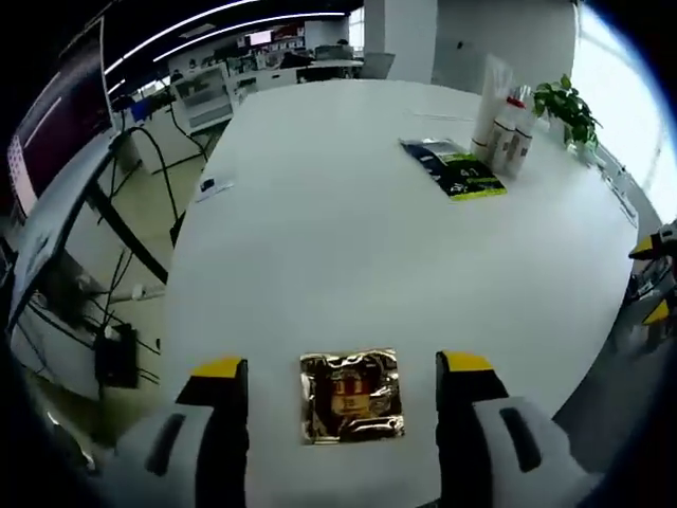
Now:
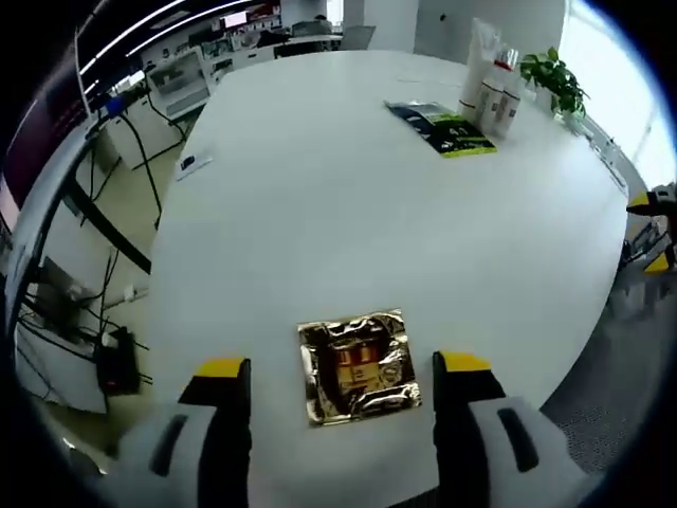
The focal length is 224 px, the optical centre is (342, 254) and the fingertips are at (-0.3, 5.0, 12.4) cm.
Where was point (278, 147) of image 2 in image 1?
[296, 180]
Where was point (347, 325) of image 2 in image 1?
[344, 359]
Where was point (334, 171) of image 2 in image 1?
[346, 210]
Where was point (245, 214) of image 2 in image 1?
[261, 244]
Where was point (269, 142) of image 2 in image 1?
[287, 173]
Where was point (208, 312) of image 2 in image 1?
[218, 332]
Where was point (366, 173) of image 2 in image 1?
[377, 213]
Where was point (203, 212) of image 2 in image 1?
[221, 237]
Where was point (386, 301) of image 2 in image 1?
[382, 338]
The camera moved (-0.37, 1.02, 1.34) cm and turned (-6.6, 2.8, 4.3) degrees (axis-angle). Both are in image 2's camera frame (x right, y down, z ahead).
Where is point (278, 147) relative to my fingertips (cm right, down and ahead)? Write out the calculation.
Match in image 1: (296, 180)
Lens distortion: too large to triangulate
Depth ≈ 22.8 cm
Right of the camera ≈ -7.3 cm
Down from the camera ≈ -12.2 cm
From the fingertips = (right, down, depth) − fingertips = (-7.3, -12.2, 22.8) − (-0.3, 5.0, 12.4) = (-7.0, -17.2, 10.4) cm
Is that point where the fingertips would close? no
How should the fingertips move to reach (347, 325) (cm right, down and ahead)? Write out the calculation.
Match in image 1: (344, 359)
Lens distortion: small
With the camera's turn undone = (344, 359) rotated by (6.6, -2.8, -4.3) degrees = (340, 329)
Parallax in x = 340 − 347 = -7 px, too small to triangulate
Depth ≈ 13.0 cm
Right of the camera ≈ 0.3 cm
Down from the camera ≈ 4.3 cm
From the fingertips = (right, down, depth) − fingertips = (0.3, 4.3, 13.0) − (-0.3, 5.0, 12.4) = (0.6, -0.7, 0.6) cm
Is that point where the fingertips would close? maybe
